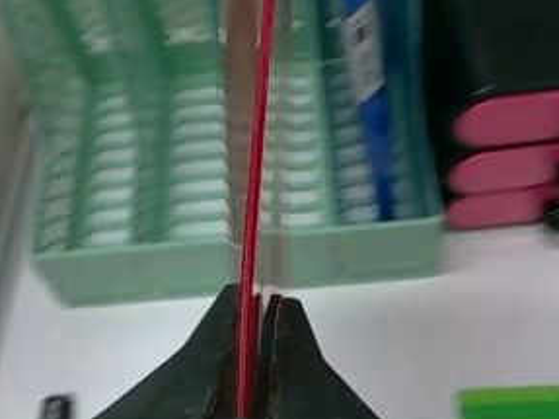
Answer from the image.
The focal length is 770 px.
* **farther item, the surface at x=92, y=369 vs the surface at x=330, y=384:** The surface at x=92, y=369
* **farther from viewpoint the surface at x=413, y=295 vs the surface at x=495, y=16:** The surface at x=413, y=295
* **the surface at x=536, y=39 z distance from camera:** 21.2 inches
